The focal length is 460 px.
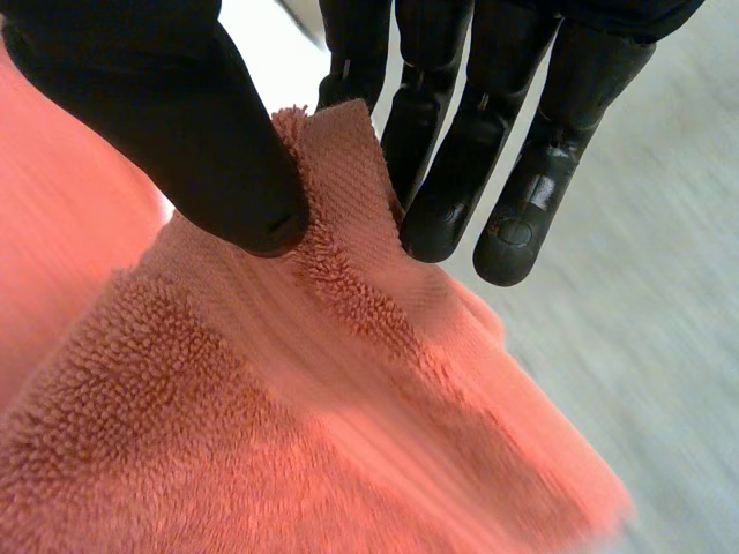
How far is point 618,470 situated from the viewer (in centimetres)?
50.6

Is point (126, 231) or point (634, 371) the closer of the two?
point (126, 231)

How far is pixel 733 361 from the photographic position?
0.466 metres

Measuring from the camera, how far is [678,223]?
51.3 centimetres

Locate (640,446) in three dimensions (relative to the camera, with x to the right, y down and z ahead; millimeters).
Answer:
(304, 191, 498)

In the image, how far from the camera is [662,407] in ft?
1.618

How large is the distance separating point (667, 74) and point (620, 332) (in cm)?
31.7

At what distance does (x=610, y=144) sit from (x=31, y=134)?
59.1 centimetres

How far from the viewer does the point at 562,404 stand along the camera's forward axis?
0.548 m

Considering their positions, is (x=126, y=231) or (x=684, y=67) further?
(x=684, y=67)

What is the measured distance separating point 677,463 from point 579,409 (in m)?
0.105

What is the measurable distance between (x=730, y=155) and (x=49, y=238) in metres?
0.633

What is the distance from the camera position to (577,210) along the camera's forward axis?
57.5 centimetres

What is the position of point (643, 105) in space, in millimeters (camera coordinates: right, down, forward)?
(341, -206, 552)

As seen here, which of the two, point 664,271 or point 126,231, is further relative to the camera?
point 664,271

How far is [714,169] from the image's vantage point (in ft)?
1.649

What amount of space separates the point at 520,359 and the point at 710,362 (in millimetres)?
199

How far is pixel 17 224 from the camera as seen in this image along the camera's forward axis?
21.8 cm

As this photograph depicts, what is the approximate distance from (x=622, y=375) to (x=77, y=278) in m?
0.541

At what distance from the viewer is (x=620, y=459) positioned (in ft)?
1.661

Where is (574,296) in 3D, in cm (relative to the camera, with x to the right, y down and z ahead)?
(25.9, 2.8, 56.2)
